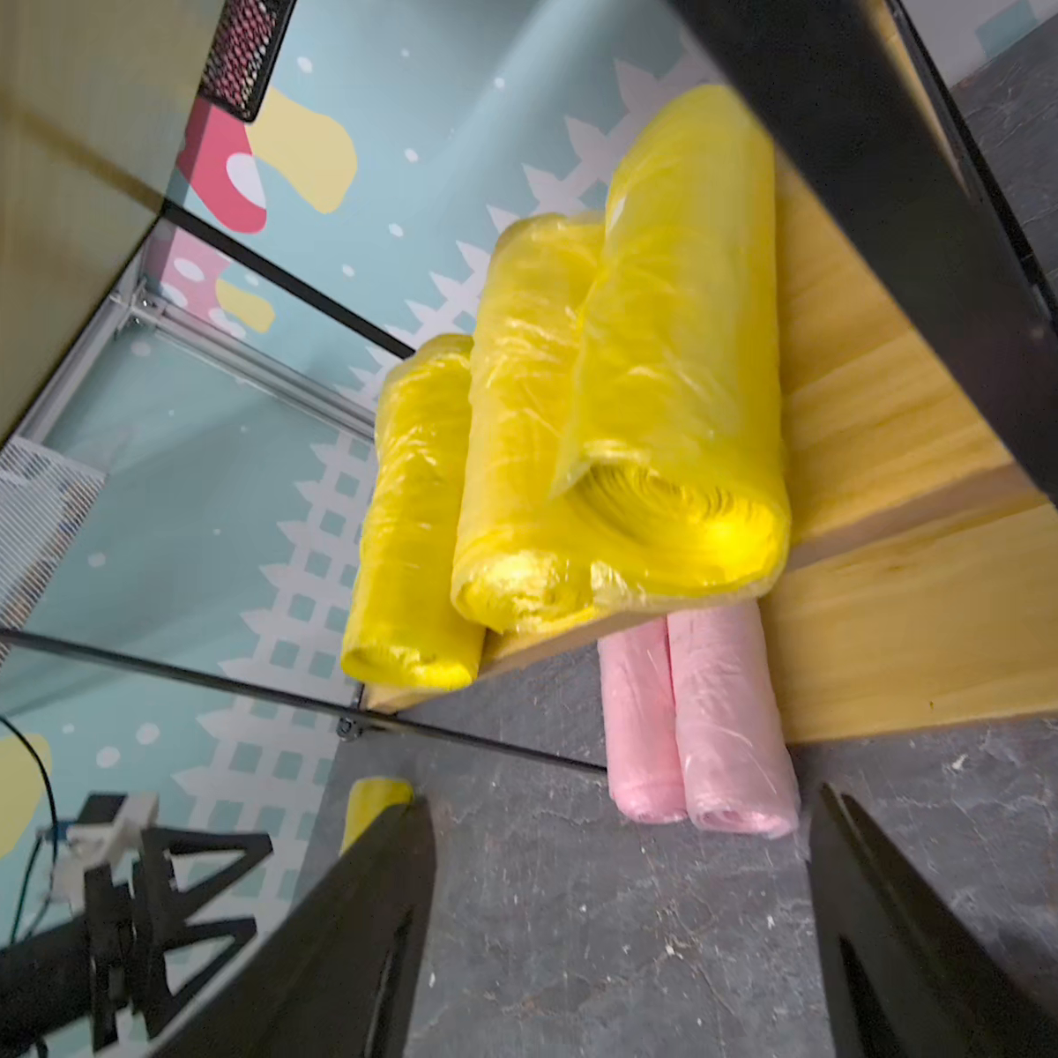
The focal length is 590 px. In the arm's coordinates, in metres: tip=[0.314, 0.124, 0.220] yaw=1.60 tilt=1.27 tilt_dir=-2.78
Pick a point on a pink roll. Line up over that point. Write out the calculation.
Pink roll: pixel (740, 777)
Going straight down, the gripper lands at: (1046, 942)
Offset right in the picture ≈ -0.080 m
Offset up in the picture ≈ 0.056 m
Picture right, in the arm's axes = (cos(yaw), sin(yaw)) = (cos(1.60), sin(1.60)) = (-0.029, 1.000)
Picture up, in the arm's axes = (-sin(yaw), cos(yaw)) = (-1.000, -0.029)
Move = offset right * picture right + offset up * picture up = -0.080 * (-0.029, 1.000) + 0.056 * (-1.000, -0.029) = (-0.054, -0.082) m
New position = tip + move = (0.314, 0.124) + (-0.054, -0.082) = (0.260, 0.042) m
Length of the move = sqrt((-0.054)^2 + (-0.082)^2) = 0.098 m
Lined up already (within 0.02 m)? 0.098 >= 0.02, so no
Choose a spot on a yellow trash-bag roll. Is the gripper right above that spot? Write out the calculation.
Yellow trash-bag roll: pixel (410, 644)
Going straight down, the gripper lands at: (1046, 942)
Offset right in the picture ≈ -0.103 m
Offset up in the picture ≈ 0.071 m
Picture right, in the arm's axes = (cos(yaw), sin(yaw)) = (cos(1.60), sin(1.60)) = (-0.029, 1.000)
Picture up, in the arm's axes = (-sin(yaw), cos(yaw)) = (-1.000, -0.029)
Move = offset right * picture right + offset up * picture up = -0.103 * (-0.029, 1.000) + 0.071 * (-1.000, -0.029) = (-0.068, -0.105) m
New position = tip + move = (0.314, 0.124) + (-0.068, -0.105) = (0.246, 0.019) m
Length of the move = sqrt((-0.068)^2 + (-0.105)^2) = 0.125 m
Lined up (within 0.02 m)? 0.125 >= 0.02, so no
